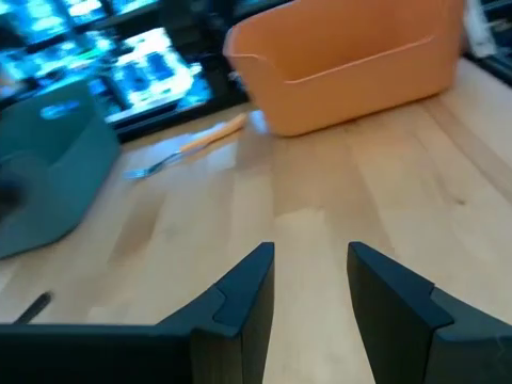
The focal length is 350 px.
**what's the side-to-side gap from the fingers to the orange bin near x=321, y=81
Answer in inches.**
1.4 in right

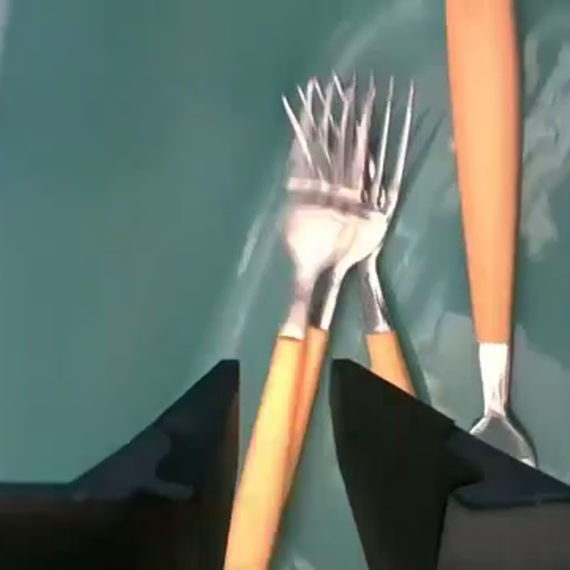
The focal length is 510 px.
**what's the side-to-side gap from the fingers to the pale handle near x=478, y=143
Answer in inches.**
2.6 in right

